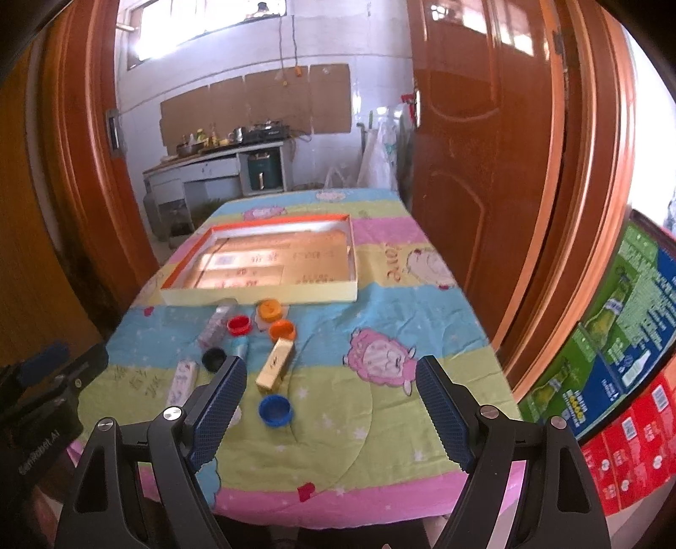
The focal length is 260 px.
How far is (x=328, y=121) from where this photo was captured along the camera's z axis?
1.88 meters

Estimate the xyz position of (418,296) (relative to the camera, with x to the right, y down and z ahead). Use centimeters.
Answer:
(11.7, 1.0, 34.5)

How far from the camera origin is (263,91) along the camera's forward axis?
1.69m

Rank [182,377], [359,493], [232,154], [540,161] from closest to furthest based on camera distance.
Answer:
[359,493] → [182,377] → [540,161] → [232,154]

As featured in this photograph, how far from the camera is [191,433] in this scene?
0.06 meters

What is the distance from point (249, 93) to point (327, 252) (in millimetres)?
2163

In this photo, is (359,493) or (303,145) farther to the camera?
(303,145)

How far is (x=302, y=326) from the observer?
1.016 ft

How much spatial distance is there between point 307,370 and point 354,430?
8.1 centimetres

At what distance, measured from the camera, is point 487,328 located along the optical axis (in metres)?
0.67

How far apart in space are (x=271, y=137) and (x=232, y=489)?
1847mm

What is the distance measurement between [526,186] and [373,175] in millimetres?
1190

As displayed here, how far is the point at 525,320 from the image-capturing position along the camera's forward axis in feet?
1.75

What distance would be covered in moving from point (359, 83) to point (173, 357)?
2328mm

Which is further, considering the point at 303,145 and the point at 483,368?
the point at 303,145

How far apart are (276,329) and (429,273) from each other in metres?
0.25

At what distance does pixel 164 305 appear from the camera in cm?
35.3

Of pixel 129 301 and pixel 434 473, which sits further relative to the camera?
pixel 129 301

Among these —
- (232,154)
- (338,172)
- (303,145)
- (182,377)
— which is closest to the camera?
(182,377)

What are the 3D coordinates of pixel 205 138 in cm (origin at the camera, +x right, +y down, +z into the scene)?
(-115.1, -136.5, 186.3)

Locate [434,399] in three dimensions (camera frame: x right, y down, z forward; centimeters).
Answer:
(3.9, 4.3, 8.9)

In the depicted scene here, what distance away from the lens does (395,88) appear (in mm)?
1691

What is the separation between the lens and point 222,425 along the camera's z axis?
0.08 meters
